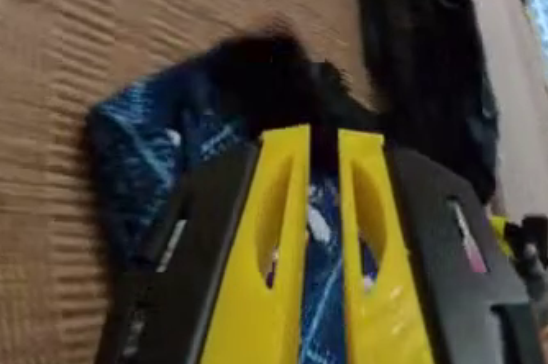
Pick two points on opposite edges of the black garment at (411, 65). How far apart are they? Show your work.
True size ≈ 15.7 cm
Edge pixels: (371, 74), (482, 51)
Apparent size = √((482 − 371)² + (74 − 51)²) = 113 px
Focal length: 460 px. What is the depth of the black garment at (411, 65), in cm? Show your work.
Depth = focal length × true size / apparent size = 460 × 15.7 / 113 = 63.9 cm
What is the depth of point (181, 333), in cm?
6.9
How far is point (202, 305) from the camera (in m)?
0.074
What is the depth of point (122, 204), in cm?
21.9
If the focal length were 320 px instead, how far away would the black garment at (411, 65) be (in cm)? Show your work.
Depth = focal length × true size / apparent size = 320 × 15.7 / 113 = 44.5 cm
